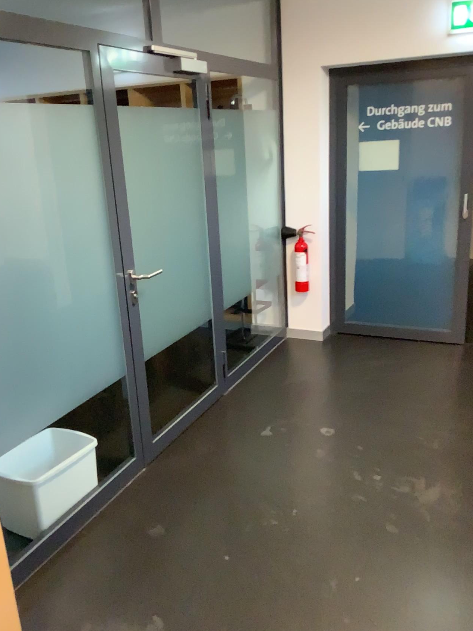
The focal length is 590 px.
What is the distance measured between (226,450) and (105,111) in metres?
1.79

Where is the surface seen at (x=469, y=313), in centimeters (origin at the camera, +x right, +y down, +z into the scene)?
(175, -2, 446)

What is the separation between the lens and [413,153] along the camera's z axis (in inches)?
169

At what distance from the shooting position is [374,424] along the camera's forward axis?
335 centimetres

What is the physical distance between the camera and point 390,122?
4303mm

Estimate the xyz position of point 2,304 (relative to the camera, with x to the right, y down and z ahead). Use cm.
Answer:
(-84, -4, 212)

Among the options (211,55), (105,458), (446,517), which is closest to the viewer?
(446,517)

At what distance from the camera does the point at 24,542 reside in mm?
2518

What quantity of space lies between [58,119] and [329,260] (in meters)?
2.85

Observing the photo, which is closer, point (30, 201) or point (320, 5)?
point (30, 201)

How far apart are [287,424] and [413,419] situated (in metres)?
0.72

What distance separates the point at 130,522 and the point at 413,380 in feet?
7.04

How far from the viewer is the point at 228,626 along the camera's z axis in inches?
80.2

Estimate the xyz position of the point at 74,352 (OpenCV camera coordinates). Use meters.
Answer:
(-0.69, 0.16, 2.52)

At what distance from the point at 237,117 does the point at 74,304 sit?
2.57 m

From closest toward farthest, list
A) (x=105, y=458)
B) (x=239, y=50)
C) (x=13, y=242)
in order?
(x=13, y=242)
(x=105, y=458)
(x=239, y=50)

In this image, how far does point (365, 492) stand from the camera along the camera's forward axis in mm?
2739

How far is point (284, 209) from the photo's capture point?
4.59 m

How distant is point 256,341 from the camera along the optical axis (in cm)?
464

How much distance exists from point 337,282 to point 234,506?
2.53 meters

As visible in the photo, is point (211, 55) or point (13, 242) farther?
point (211, 55)

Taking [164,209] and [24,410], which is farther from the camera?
[164,209]

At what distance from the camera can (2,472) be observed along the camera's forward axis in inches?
99.6
